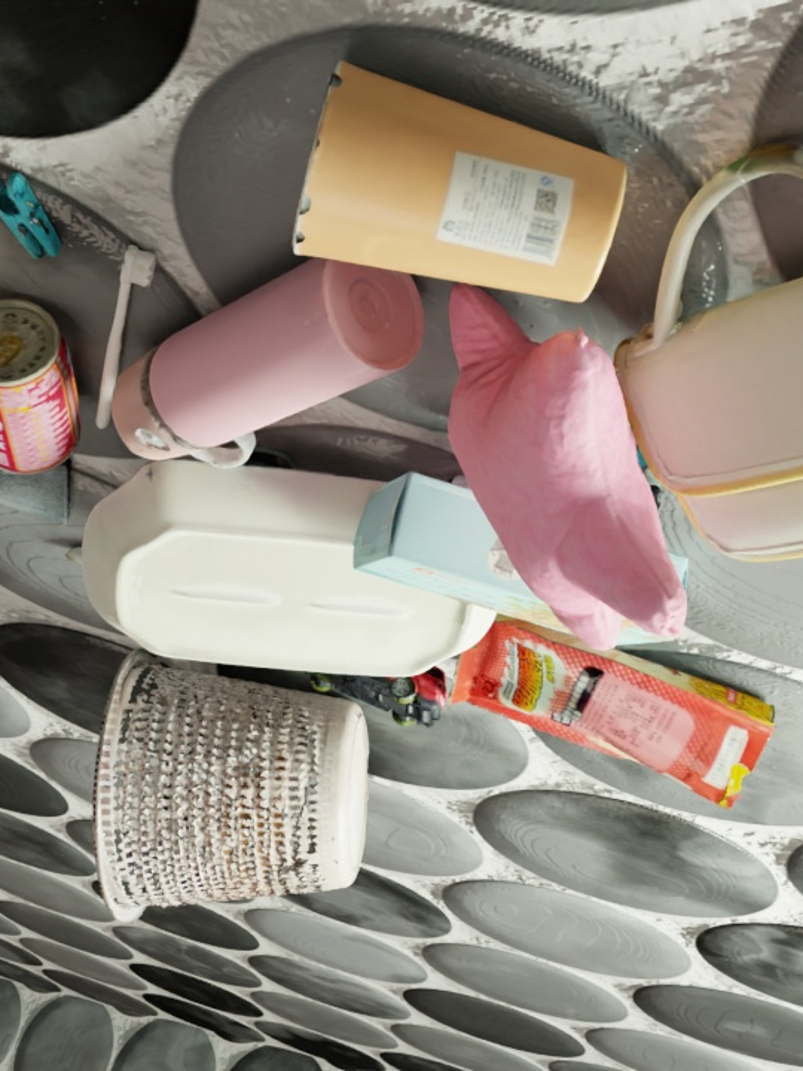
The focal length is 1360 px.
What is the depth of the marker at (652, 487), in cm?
75.2
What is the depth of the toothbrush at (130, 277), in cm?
77.9
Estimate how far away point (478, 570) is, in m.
0.743
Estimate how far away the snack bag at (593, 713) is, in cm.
92.5
